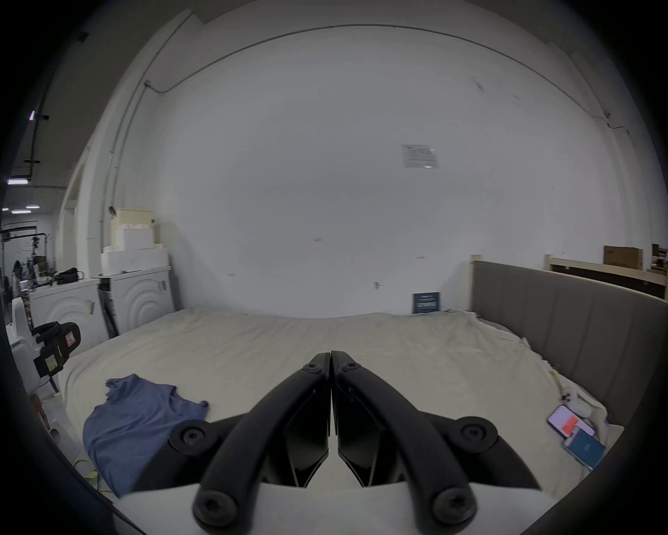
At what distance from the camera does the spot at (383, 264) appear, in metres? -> Close to 1.142 metres.
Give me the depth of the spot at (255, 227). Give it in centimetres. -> Estimated at 121.9 centimetres.
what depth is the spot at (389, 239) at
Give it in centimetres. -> About 112.3 centimetres from the camera.
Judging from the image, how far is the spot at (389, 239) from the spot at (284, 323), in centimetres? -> Roughly 77.1 centimetres in a straight line.
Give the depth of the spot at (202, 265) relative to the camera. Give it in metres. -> It's about 1.309 metres away.
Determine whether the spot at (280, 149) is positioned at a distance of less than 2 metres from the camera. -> yes
